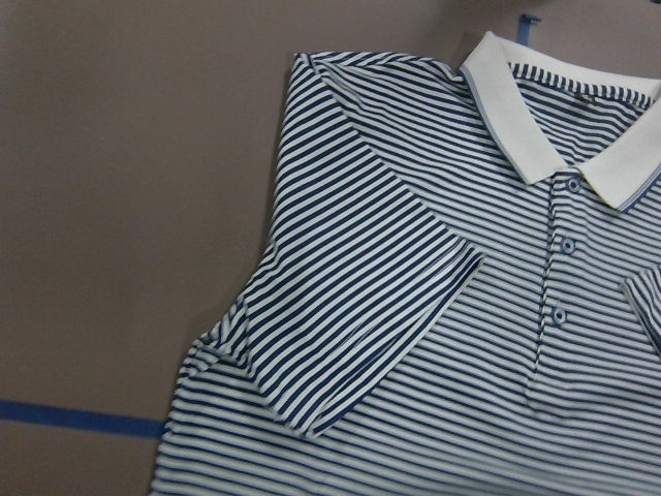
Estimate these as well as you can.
Point 80,224 nearer to the lens than point 337,94?
Answer:
yes
Which of point 54,407 and point 103,56 is at the greater distance from the camera?
Answer:
point 103,56
Now find how far point 103,56 is from point 364,343. Round it.
Answer:
25cm
Give an estimate of the distance between point 337,94 and point 80,224. Round it.
Answer:
18cm
how far point 414,467 from point 54,407
Round it.
Answer:
20cm
Say the depth of point 364,343. Round it.
Answer:
29cm
How far does point 302,204 lie from the point of view of this shot? Round it.
Answer:
30cm
